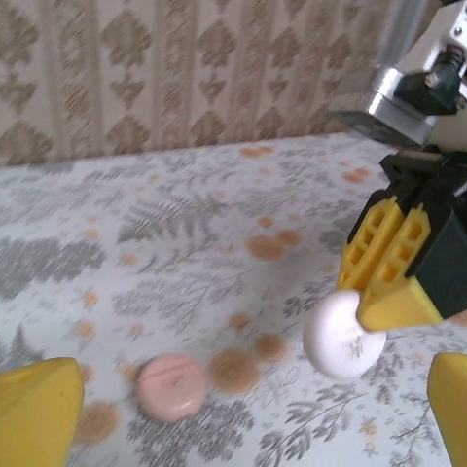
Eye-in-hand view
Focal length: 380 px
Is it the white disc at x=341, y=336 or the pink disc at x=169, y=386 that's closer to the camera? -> The white disc.
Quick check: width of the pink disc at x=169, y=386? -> 5.0 centimetres.
